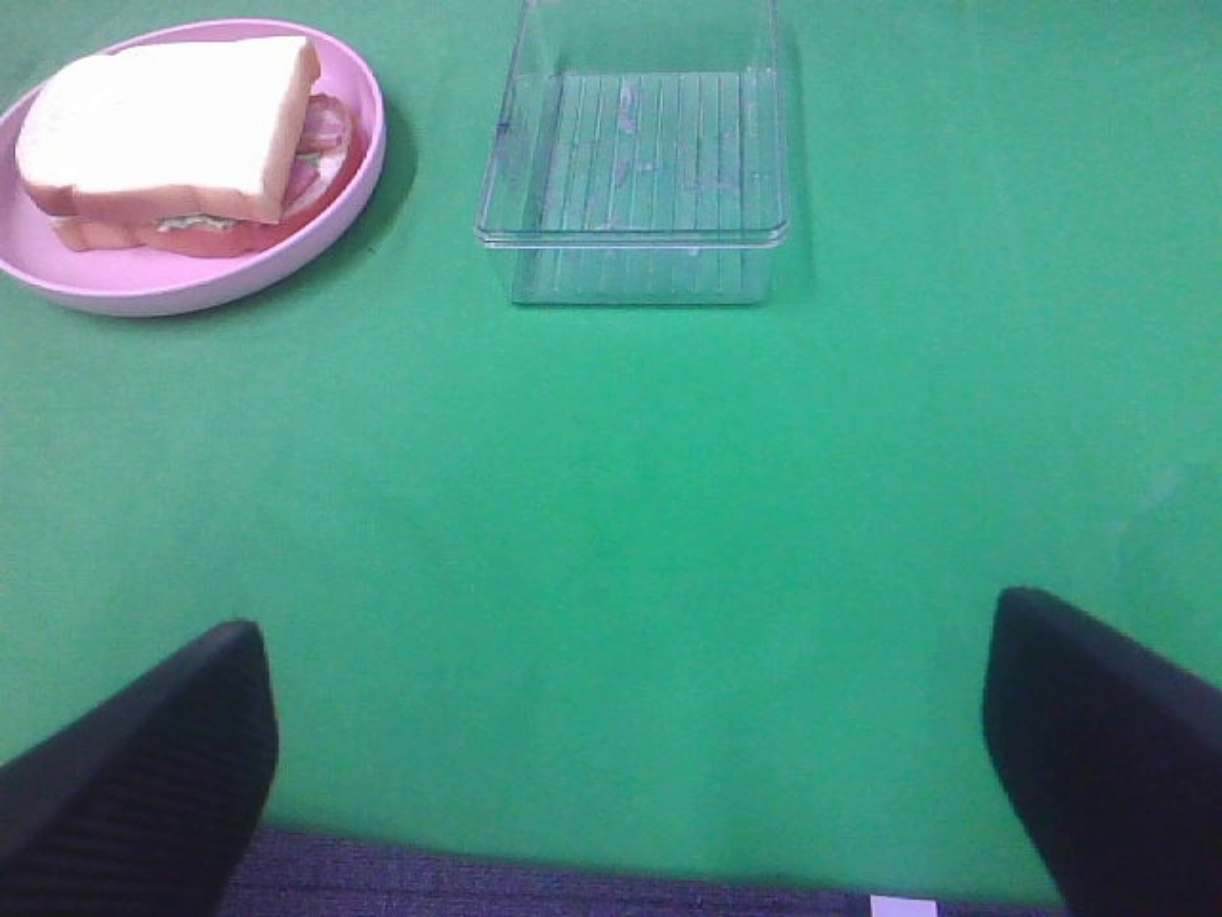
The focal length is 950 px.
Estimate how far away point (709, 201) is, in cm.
46.0
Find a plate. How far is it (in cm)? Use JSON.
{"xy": [134, 281], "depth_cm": 45.2}
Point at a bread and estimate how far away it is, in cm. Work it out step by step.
Location: (128, 138)
Opposite edges: (21, 129), (300, 129)
Size in the image = 300 − 21 = 279 px
Real size ≈ 13.8 cm
Distance from the camera = focal length × real size ÷ size in the image = 950 × 13.8 ÷ 279 = 47.0 cm
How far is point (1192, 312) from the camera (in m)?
0.400
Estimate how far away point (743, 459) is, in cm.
37.7
